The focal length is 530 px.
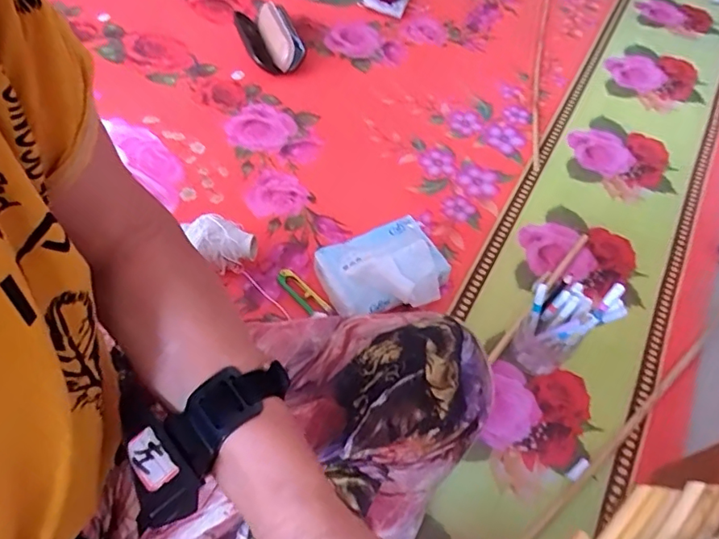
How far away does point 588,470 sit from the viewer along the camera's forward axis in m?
0.540

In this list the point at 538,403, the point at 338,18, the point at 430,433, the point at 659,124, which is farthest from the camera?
the point at 338,18

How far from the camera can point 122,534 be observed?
1.313ft

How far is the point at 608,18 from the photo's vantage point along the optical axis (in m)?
1.074

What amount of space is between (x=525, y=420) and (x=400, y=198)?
1.104ft

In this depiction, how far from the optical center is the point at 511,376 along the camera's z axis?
0.605 m

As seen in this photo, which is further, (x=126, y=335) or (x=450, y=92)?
(x=450, y=92)

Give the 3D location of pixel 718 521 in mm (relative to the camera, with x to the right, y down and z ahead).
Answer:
(209, 147, 309)

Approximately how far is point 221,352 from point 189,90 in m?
0.631

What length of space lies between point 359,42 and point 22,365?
83.0 cm

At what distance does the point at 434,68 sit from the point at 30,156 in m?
0.791

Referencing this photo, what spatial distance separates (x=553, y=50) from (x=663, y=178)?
333mm

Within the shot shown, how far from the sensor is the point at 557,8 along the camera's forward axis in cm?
100.9

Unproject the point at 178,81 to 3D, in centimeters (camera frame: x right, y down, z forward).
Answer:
(-28.9, -30.0, 84.6)

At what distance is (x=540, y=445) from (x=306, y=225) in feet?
1.263

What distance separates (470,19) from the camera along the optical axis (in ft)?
3.340

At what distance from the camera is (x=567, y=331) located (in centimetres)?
51.2

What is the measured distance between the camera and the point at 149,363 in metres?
0.340

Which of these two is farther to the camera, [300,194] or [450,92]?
[450,92]

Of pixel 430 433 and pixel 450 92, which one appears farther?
pixel 450 92

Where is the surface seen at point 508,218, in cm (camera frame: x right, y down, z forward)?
(20.6, -7.1, 73.6)

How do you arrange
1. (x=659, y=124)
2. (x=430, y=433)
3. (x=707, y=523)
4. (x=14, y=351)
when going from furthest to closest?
(x=659, y=124), (x=430, y=433), (x=707, y=523), (x=14, y=351)

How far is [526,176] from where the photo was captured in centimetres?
79.9
